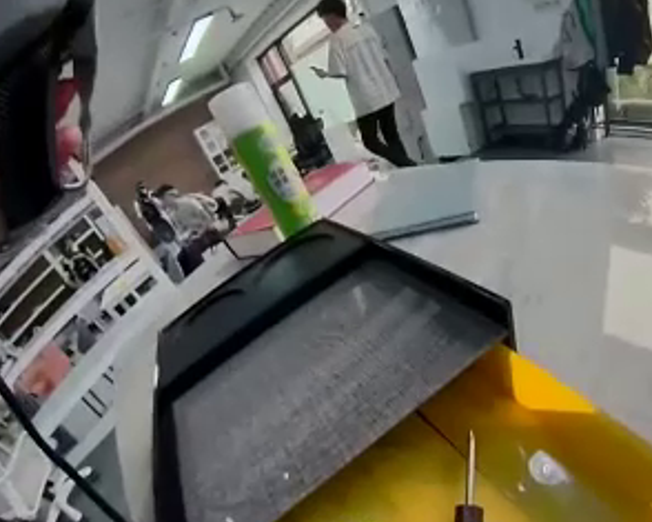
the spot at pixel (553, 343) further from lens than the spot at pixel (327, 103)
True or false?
False
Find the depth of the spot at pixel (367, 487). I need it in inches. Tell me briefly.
Its depth is about 6.5 in.
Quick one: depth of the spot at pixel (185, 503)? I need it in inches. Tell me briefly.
The depth is 6.3 in.
